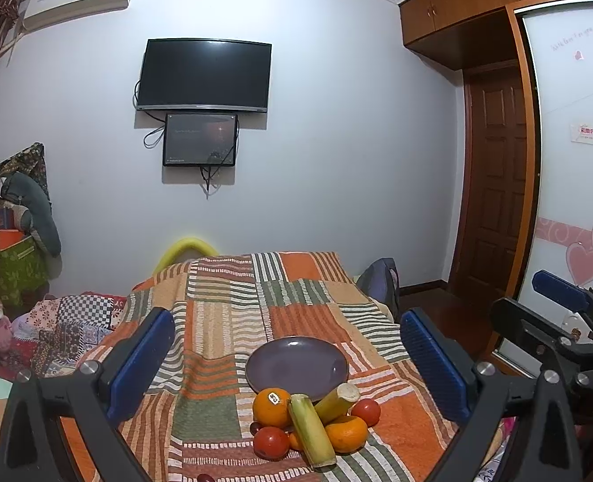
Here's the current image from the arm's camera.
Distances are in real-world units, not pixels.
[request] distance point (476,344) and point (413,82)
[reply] About 1.97 m, straight-line.
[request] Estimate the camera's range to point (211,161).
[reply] It's about 1.35 m away.
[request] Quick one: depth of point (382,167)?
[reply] 1.79 m, roughly.
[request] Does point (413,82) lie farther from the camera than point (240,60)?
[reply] Yes
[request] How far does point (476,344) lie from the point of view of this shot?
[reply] It's about 1.47 m away.
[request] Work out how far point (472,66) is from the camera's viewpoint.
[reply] Depth: 1.62 m.
